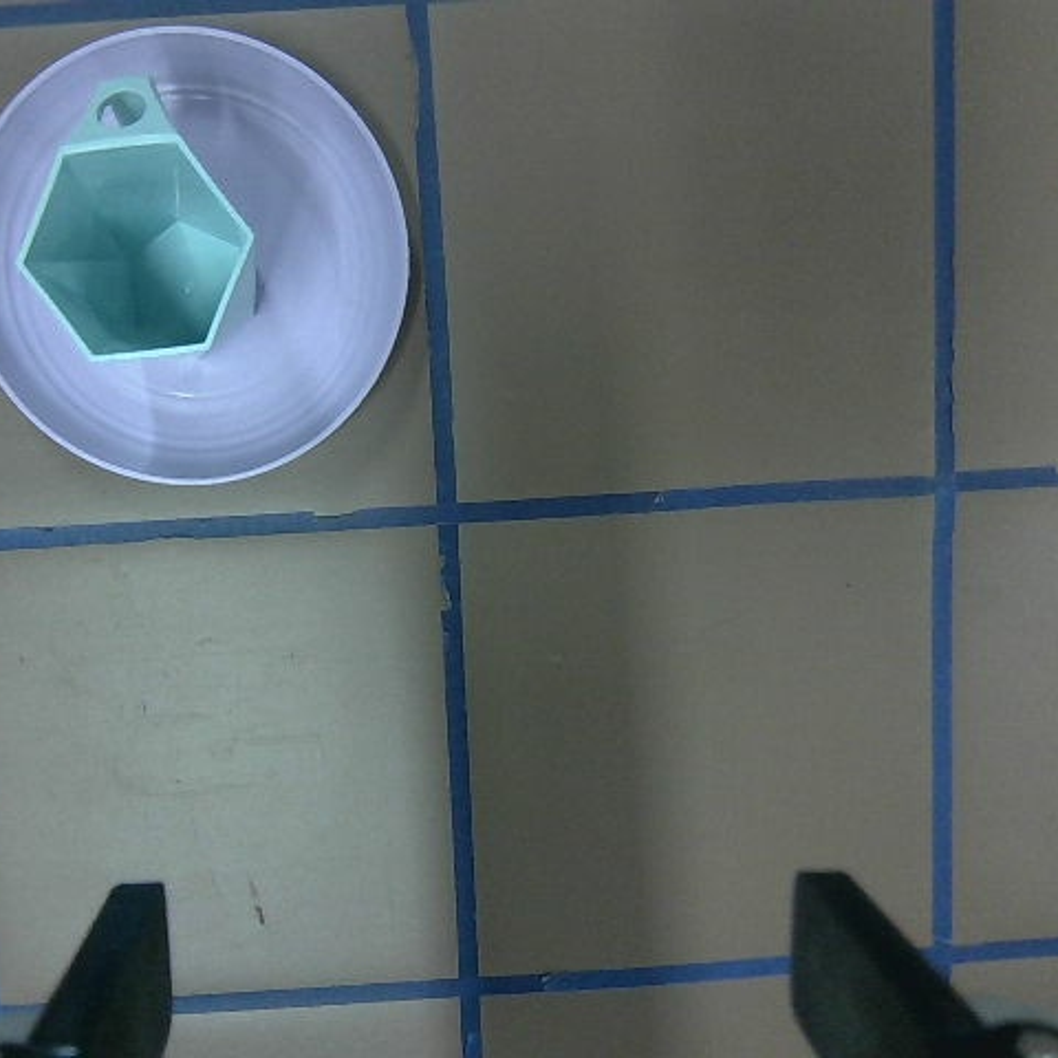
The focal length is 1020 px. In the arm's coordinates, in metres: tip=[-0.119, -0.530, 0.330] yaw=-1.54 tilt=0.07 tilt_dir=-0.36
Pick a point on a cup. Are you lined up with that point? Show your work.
Cup: at (137, 245)
Going straight down, the gripper lands at: (408, 615)
Error right in the image ≈ -0.121 m
Error up in the image ≈ 0.176 m
Image right, in the arm's axes = (cos(yaw), sin(yaw)) = (cos(-1.54), sin(-1.54)) = (0.031, -1.000)
Image up, in the arm's axes = (-sin(yaw), cos(yaw)) = (1.000, 0.031)
Move = error right × image right + error up × image up = -0.121 × (0.031, -1.000) + 0.176 × (1.000, 0.031) = (0.172, 0.126) m
Goal = tip + move = (-0.119, -0.530) + (0.172, 0.126) = (0.053, -0.404) m
Length of the move = √(0.172² + 0.126²) = 0.213 m
Lined up (within 0.02 m)? 0.213 ≥ 0.02, so no
